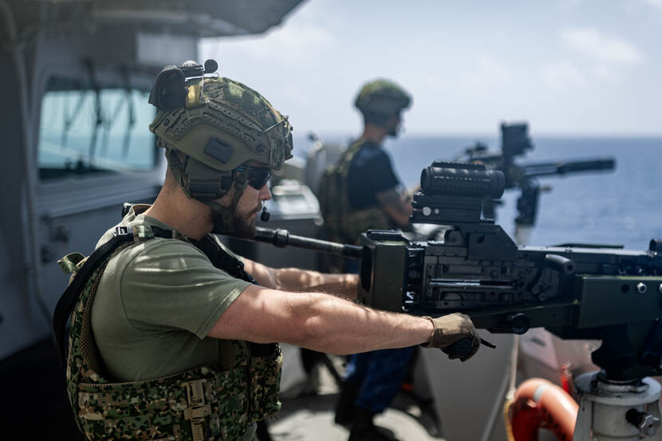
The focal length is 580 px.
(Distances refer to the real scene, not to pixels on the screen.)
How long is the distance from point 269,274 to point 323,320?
0.79m

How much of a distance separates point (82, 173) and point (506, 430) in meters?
4.25

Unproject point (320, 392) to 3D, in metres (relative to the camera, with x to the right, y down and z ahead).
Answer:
(-0.09, 1.40, 4.70)

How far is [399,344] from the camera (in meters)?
1.75

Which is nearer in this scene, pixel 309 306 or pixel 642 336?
pixel 309 306

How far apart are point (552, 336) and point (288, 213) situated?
113 inches

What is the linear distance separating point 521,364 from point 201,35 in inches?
194

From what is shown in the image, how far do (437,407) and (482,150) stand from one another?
7.12ft

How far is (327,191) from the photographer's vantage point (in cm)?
437

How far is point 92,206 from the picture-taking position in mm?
5117

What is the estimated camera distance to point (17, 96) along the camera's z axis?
434 cm

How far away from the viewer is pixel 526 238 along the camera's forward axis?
16.1 ft

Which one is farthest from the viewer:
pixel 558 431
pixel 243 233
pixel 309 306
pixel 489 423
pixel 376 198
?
pixel 376 198

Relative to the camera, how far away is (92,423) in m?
1.69

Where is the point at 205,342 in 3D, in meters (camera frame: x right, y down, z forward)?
(-0.38, 0.37, 1.75)

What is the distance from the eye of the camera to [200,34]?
6.36 m

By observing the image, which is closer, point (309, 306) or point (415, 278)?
point (309, 306)

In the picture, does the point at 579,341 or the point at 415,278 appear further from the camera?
the point at 579,341

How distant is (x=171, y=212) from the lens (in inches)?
72.5

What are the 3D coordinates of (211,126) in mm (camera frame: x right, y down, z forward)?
(-371, -293, 1799)

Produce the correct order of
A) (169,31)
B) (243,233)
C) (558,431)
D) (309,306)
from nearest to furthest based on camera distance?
(309,306)
(243,233)
(558,431)
(169,31)

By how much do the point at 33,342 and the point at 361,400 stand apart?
2570 mm

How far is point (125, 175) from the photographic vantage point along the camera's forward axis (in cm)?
614
